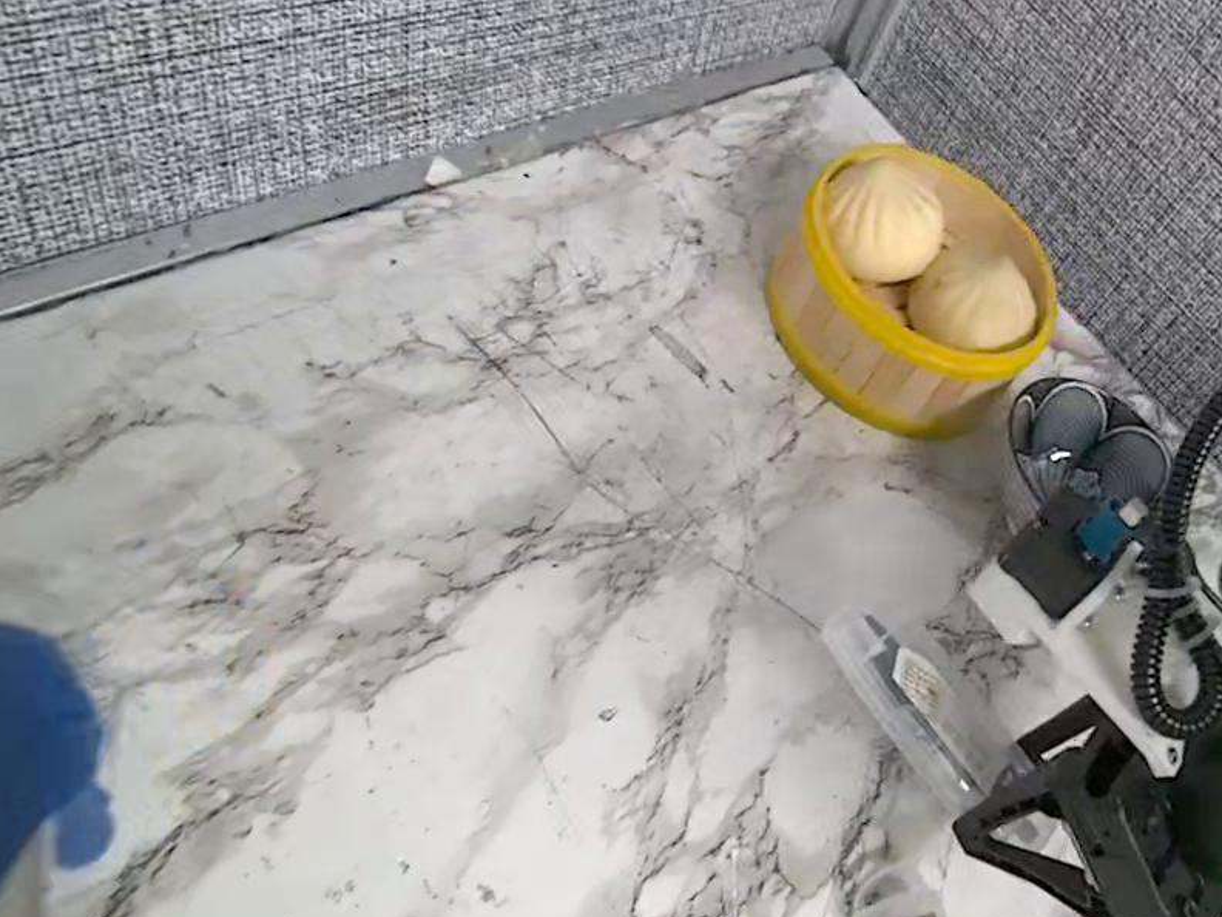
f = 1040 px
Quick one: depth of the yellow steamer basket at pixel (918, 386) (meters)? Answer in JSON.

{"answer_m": 0.573}

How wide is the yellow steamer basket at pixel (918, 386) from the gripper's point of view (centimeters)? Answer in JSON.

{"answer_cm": 14.6}

